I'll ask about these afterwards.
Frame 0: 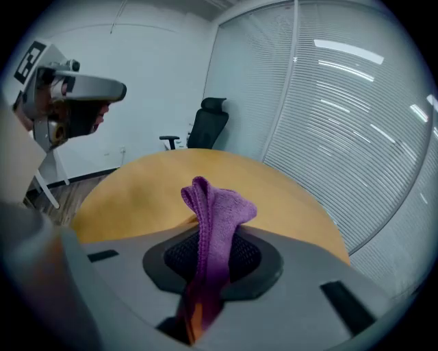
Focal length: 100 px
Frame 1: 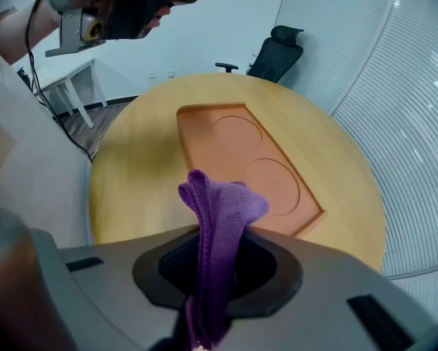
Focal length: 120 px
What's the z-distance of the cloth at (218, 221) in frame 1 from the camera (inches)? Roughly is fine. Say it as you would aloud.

Three inches.

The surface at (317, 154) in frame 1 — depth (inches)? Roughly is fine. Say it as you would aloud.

Twelve inches.

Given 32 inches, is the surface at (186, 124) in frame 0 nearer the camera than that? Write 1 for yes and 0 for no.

0

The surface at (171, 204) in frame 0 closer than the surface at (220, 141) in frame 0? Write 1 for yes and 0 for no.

1

